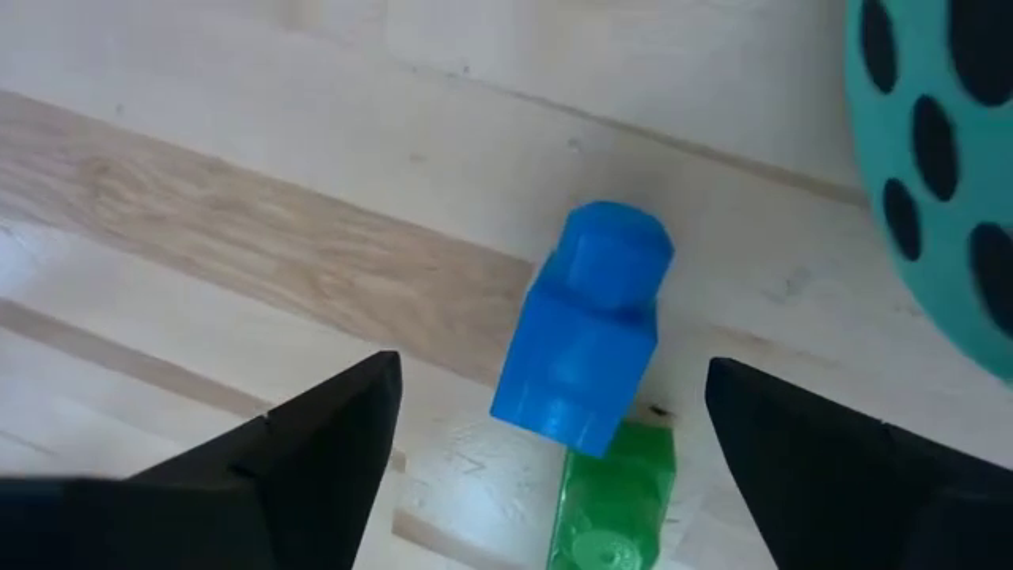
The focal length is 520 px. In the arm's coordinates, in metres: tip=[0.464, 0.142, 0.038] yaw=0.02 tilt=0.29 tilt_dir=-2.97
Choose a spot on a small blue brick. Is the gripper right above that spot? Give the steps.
Small blue brick: pixel (578, 336)
Going straight down, the gripper lands at: (567, 346)
Offset right in the image ≈ 0.002 m
Offset up in the image ≈ 0.003 m
Image right, in the arm's axes = (cos(yaw), sin(yaw)) = (cos(0.02), sin(0.02)) = (1.000, 0.020)
Image up, in the arm's axes = (-sin(yaw), cos(yaw)) = (-0.020, 1.000)
Move = offset right × image right + offset up × image up = 0.002 × (1.000, 0.020) + 0.003 × (-0.020, 1.000) = (0.002, 0.003) m
Goal = tip + move = (0.464, 0.142) + (0.002, 0.003) = (0.466, 0.145) m
Length of the move = √(0.002² + 0.003²) = 0.004 m
Lined up (within 0.02 m)? 0.004 < 0.02, so yes
